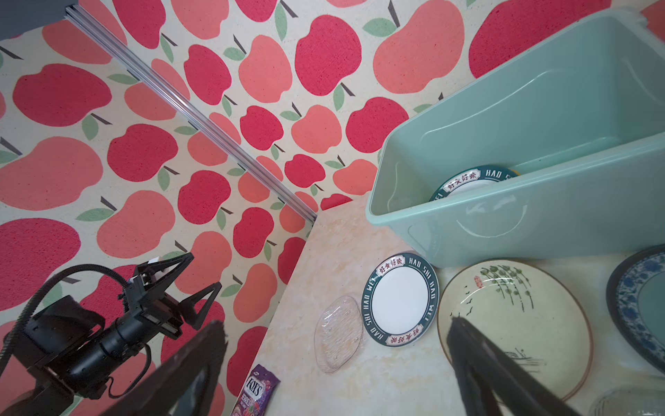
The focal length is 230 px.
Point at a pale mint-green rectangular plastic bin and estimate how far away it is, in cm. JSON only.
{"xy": [562, 117], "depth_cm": 39.7}
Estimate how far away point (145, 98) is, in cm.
73.2
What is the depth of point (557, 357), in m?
0.276
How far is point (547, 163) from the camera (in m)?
0.435
